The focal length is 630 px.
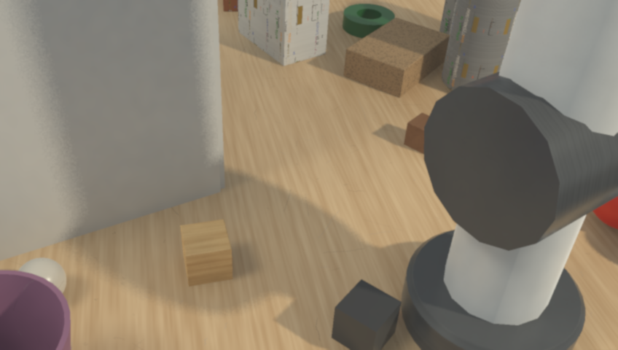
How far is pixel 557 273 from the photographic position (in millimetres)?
380

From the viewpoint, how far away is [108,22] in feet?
1.33

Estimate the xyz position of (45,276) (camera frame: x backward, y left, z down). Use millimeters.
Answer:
(-418, 174, 67)

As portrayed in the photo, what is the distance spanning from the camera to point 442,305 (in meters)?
0.41

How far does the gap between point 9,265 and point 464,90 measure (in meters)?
0.35

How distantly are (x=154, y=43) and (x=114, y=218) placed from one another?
0.488 ft

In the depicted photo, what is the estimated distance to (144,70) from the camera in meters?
0.44

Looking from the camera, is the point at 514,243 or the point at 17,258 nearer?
the point at 514,243

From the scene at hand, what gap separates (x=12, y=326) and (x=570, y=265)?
397mm

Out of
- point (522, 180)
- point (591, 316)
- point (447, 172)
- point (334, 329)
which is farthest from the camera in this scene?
point (591, 316)

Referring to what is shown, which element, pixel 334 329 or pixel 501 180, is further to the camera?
pixel 334 329

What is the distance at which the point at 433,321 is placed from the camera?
15.72 inches

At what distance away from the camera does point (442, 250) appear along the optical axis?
448mm

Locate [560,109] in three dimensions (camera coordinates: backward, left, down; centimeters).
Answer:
(-30.2, -12.0, -3.1)

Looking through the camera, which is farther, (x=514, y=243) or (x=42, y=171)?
(x=42, y=171)

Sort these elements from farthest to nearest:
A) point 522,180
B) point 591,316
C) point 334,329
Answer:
point 591,316 → point 334,329 → point 522,180

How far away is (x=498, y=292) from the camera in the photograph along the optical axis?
38.3 centimetres

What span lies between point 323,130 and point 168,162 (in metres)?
0.18

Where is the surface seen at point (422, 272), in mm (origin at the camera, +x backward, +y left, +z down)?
(-430, -77, 66)

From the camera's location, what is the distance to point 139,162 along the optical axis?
18.91 inches

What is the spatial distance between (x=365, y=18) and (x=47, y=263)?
0.54 metres

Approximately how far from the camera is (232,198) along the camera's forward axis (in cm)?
53.5

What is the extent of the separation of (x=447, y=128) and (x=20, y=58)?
0.863 feet
